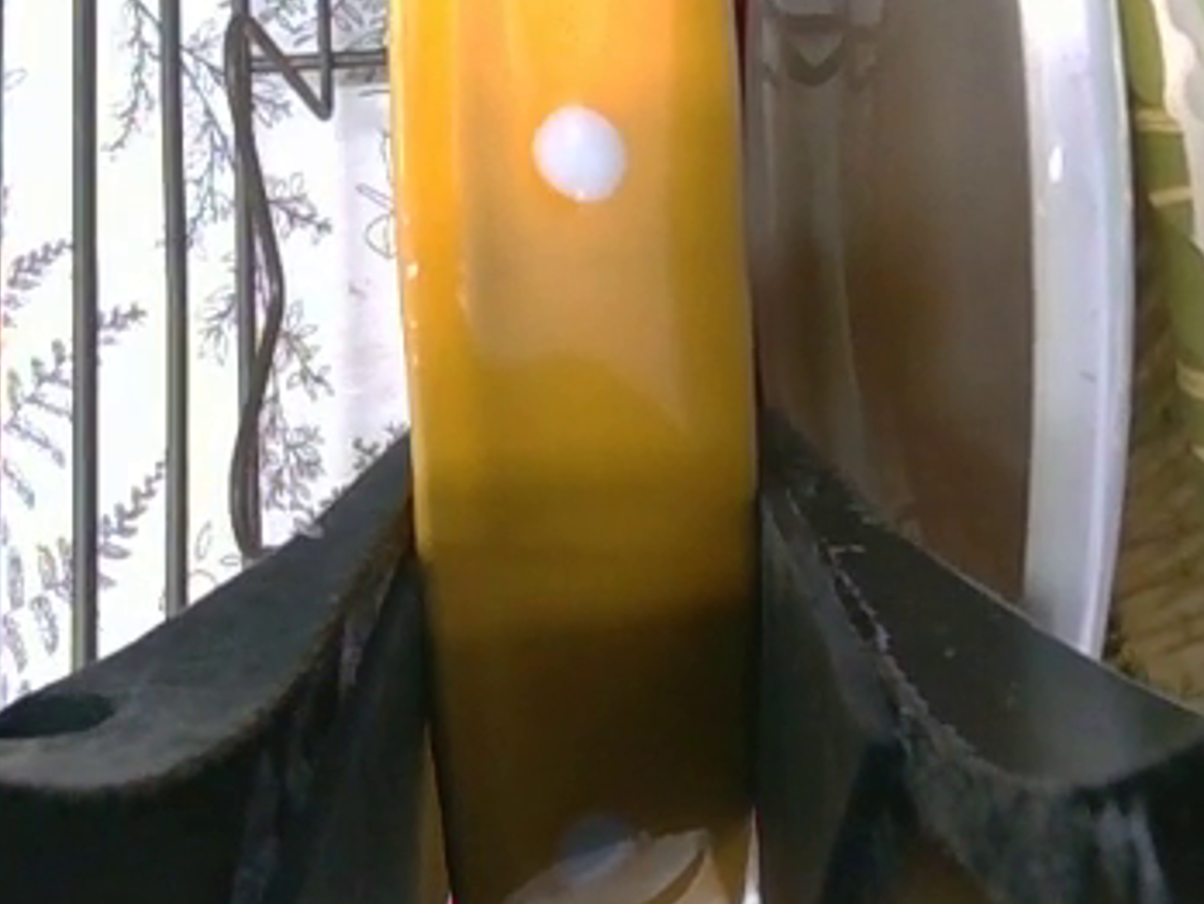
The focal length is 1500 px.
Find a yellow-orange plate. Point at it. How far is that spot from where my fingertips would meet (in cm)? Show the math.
Where the fingertips would meet: pixel (602, 439), depth ≈ 14.9 cm
Yellow-orange plate: pixel (570, 239), depth ≈ 10.2 cm
Forward = object depth - fingertip depth = 10.2 - 14.9 = -4.7 cm
Right of the fingertips ≈ -0.2 cm
Down from the fingertips ≈ -1.9 cm
Total distance = √(forward² + right² + down²) = √((-4.7)² + (-0.2)² + (-1.9)²) = 5.1 cm
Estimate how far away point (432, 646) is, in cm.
9.5
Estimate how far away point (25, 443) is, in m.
0.29
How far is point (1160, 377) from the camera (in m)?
0.13
